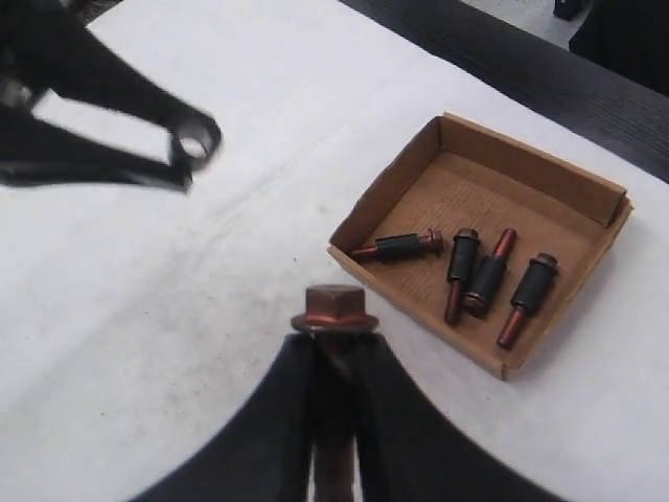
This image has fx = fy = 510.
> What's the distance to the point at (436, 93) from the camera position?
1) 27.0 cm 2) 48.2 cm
2
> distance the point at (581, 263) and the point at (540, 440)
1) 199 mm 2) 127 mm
2
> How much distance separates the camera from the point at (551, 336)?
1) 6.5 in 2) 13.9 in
2
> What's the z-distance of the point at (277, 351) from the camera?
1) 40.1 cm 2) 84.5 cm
1
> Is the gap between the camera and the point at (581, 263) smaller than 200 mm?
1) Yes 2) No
2
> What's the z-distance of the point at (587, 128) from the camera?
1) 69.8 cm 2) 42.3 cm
2
